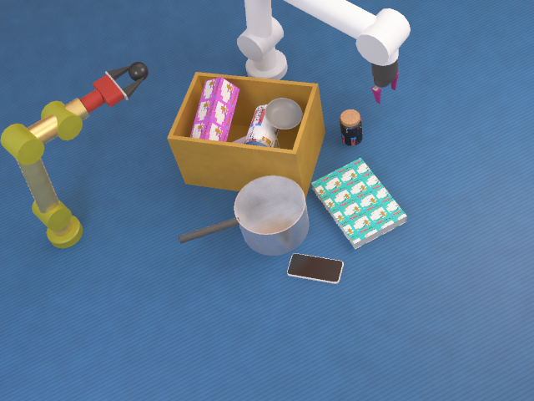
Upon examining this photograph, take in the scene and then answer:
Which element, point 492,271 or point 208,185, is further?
point 208,185

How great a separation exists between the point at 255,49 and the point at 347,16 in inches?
16.53

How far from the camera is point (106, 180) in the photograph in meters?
2.459

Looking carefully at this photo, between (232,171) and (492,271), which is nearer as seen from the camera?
(492,271)

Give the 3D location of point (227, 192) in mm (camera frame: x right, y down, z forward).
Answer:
(-119, -24, 2359)

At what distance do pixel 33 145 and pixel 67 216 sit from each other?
0.986 feet

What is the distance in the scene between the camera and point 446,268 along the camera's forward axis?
2099 millimetres

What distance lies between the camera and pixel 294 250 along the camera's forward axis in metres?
2.205

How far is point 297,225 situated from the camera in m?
2.134

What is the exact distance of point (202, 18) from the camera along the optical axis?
2827 millimetres

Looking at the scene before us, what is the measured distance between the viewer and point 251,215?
7.522 ft

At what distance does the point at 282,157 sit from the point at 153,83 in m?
0.737

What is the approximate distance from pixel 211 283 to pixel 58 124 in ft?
1.962

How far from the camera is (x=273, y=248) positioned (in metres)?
2.173

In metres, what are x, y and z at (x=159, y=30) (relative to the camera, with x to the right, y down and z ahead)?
(-0.386, -0.612, 2.826)

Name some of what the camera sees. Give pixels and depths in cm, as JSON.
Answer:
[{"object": "phone", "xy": [315, 268], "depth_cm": 215.1}, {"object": "book", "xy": [359, 203], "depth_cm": 222.7}]

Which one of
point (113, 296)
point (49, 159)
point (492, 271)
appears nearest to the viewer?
point (492, 271)

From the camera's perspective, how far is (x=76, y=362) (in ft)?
6.921
